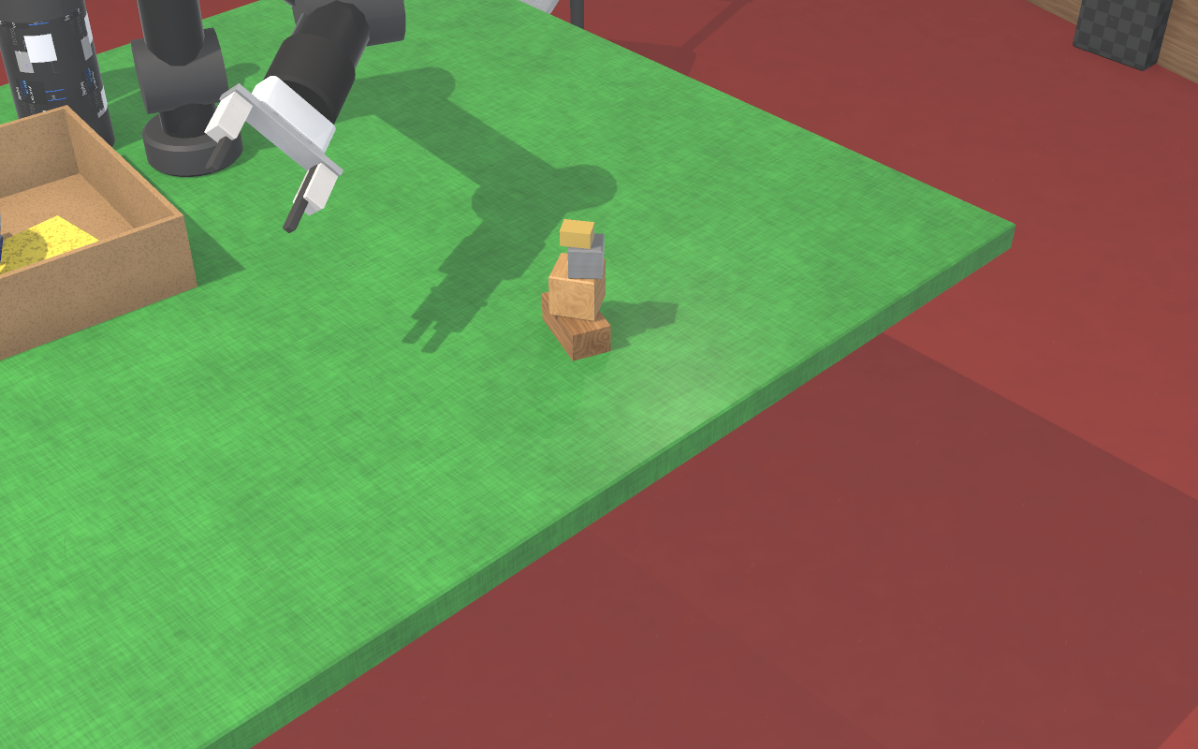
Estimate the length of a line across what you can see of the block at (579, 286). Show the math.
Real size ≈ 4.7 cm
Endpoints: (549, 282), (604, 290)
Size in pixels = √((604 - 549)² + (290 - 282)²) = 56 px
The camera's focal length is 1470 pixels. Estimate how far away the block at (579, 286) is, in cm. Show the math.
Depth = focal length · real size / size in pixels = 1470 · 4.7 / 56 = 123.4 cm
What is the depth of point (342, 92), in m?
1.154
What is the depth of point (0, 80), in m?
3.405
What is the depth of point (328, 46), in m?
1.150
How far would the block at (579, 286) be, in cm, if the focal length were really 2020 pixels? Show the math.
Depth = focal length · real size / size in pixels = 2020 · 4.7 / 56 = 169.5 cm
